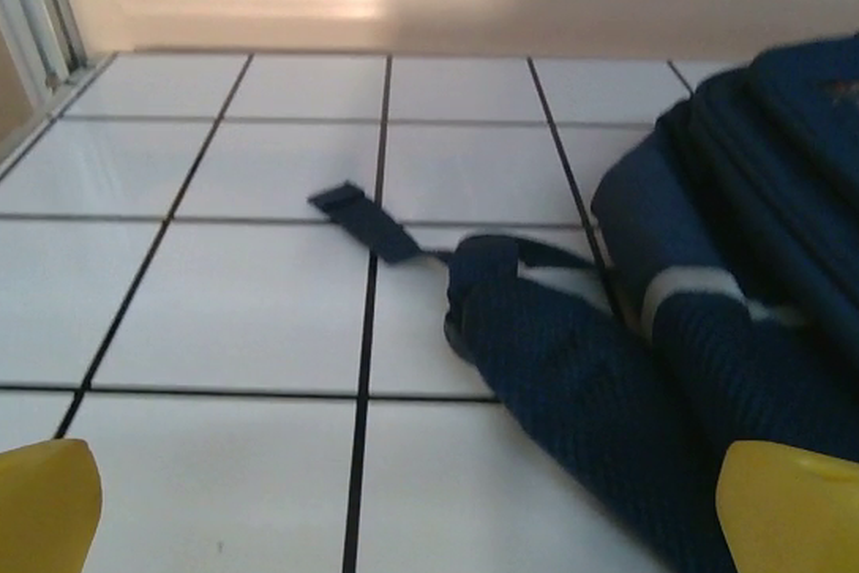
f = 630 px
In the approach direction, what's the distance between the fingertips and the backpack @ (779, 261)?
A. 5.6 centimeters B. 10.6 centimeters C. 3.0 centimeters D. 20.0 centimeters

B

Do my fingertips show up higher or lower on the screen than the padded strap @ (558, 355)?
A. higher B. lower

B

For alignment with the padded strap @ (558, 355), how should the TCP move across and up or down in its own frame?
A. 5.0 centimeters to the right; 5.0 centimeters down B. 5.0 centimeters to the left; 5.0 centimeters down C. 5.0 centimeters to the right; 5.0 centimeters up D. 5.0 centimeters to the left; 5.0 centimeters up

A

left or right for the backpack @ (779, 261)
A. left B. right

B

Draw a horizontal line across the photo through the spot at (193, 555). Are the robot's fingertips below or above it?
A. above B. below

A

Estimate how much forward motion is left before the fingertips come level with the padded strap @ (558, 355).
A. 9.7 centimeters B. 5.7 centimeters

A

